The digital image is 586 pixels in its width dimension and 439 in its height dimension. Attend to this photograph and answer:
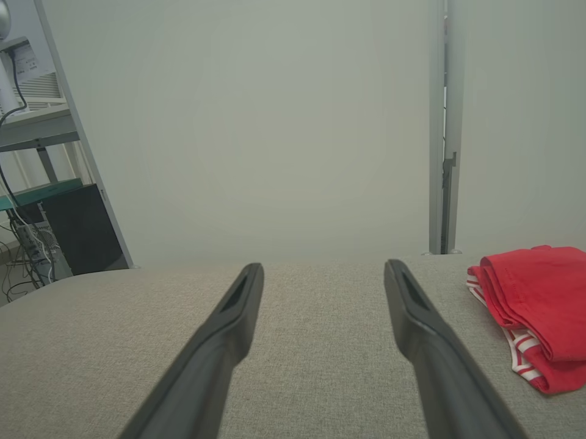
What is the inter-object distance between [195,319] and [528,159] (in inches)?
30.60

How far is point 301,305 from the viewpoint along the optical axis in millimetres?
401

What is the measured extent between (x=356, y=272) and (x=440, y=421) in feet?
1.387

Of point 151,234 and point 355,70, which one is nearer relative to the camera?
point 355,70

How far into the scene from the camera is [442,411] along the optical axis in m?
0.057

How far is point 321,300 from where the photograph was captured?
0.404 metres

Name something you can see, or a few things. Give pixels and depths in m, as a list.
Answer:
- printed sheet (24, 57): 1.052 m

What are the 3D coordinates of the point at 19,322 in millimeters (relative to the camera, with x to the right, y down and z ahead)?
(-468, 177, 528)

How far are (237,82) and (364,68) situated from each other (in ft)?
1.019

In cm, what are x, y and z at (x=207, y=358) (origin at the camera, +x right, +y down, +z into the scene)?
(-2.0, 3.3, 7.0)

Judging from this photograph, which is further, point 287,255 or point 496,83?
point 287,255

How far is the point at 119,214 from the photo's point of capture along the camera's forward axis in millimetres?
979

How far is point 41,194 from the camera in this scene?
134.5 cm

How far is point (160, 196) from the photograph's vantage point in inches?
36.49

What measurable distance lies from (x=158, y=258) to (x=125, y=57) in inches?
22.15

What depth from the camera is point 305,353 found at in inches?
12.18

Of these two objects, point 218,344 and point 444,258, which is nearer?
point 218,344

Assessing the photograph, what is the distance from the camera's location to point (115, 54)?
2.741 ft
